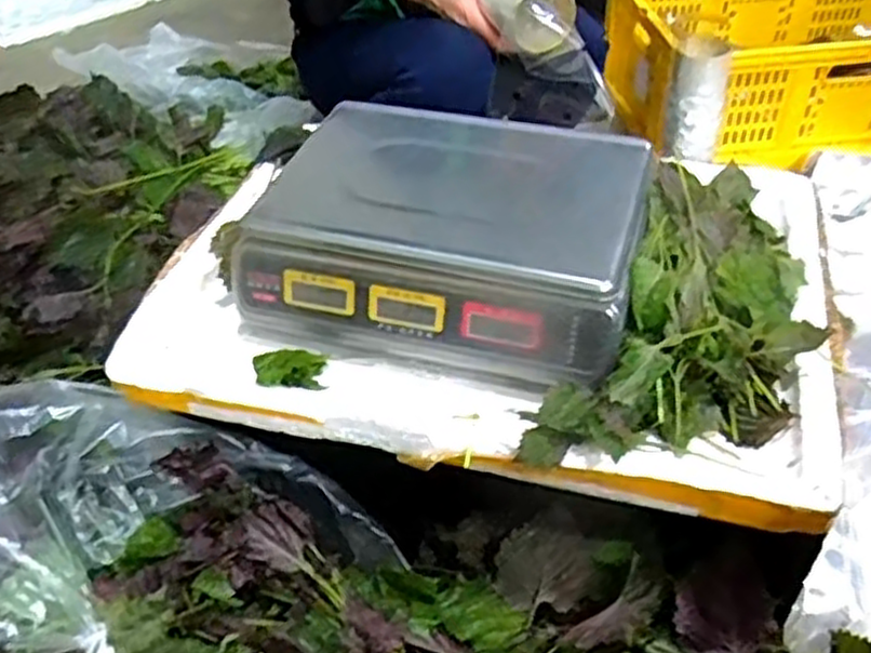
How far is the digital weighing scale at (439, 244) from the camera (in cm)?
76.3
